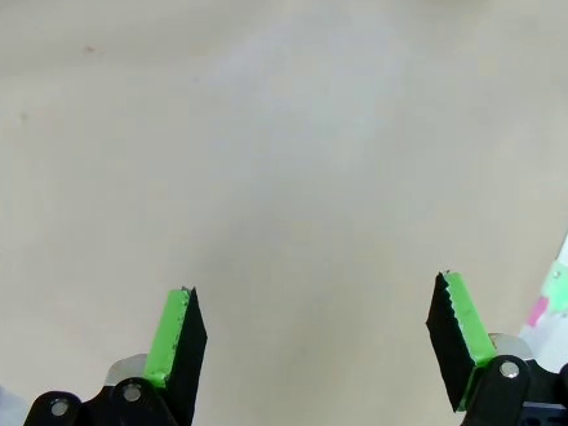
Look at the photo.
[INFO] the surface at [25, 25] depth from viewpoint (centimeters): 33.4
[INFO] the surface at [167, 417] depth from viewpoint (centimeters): 9.2
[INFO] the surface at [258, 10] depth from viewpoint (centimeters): 33.8
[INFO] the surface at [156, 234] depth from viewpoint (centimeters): 36.0
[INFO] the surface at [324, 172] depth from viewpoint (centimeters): 35.6
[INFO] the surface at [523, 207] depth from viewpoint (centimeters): 36.3
